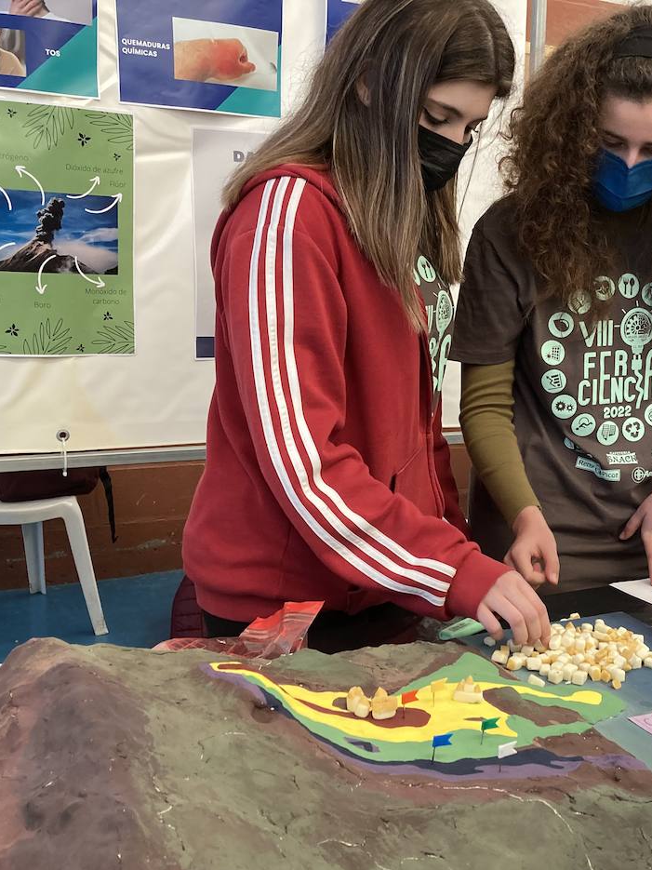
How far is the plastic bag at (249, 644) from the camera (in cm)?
106.1
